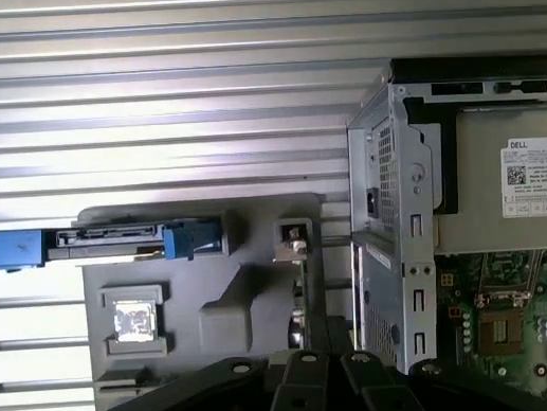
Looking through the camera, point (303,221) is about 0.337 metres away.
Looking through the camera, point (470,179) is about 0.219 metres away.
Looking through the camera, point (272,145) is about 0.378 metres away.
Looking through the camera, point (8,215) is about 0.391 metres away.
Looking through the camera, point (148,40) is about 0.381 metres away.
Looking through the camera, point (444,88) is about 0.209 metres away.
